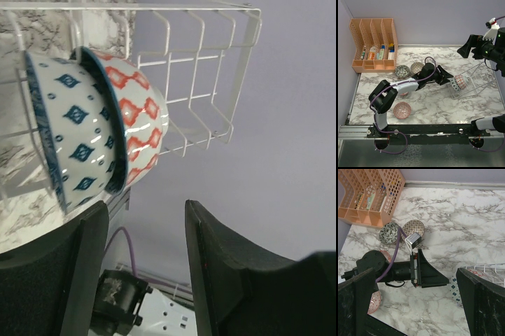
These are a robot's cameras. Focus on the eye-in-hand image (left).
Input: How far do the arm's fingertips sit from the blue bowl @ (77,137) in millimetres? Tell me briefly.
Output: The blue bowl @ (77,137) sits 55 mm from the gripper's fingertips.
Input: Is the red bowl @ (139,112) at a distance of less than 100 mm from the tips of the gripper fingers? Yes or no?
Output: yes
